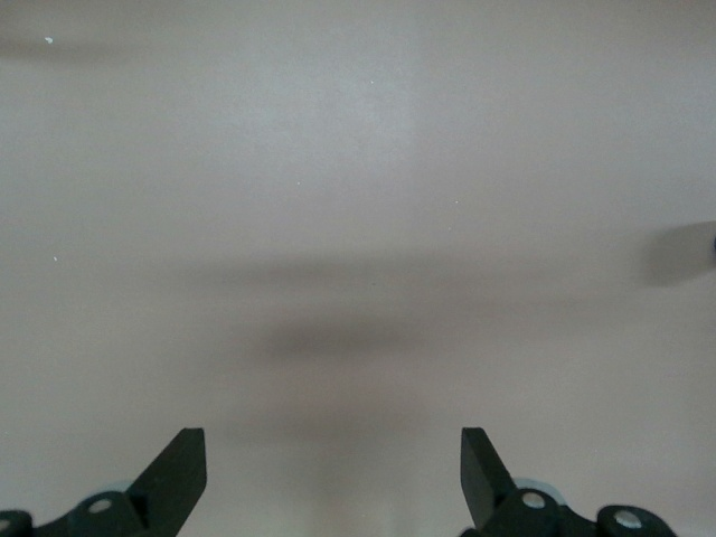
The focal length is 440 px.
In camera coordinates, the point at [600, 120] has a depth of 52.6 centimetres.
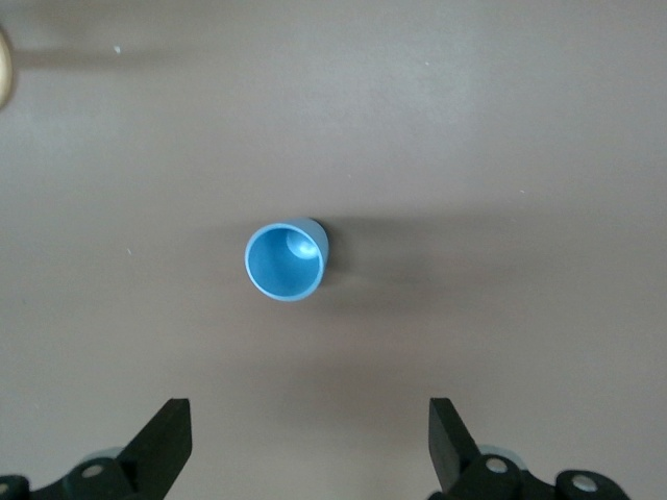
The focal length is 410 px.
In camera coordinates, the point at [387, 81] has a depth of 43.4 centimetres.
